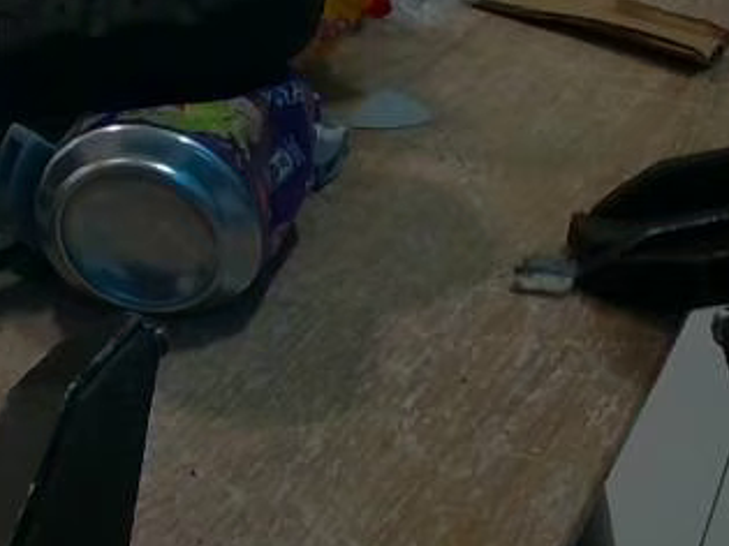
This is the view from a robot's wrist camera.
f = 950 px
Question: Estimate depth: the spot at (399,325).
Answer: About 9.9 inches

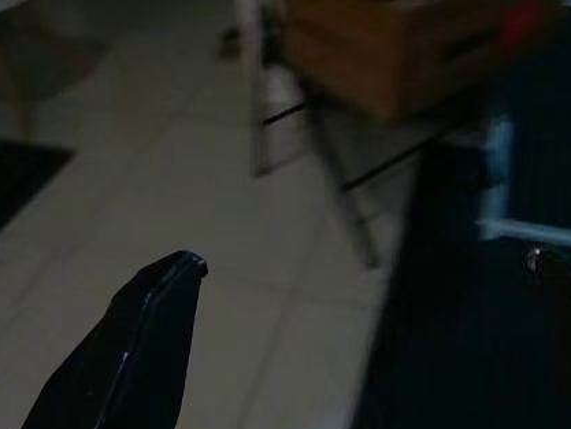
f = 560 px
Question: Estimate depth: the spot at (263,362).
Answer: About 41.5 inches

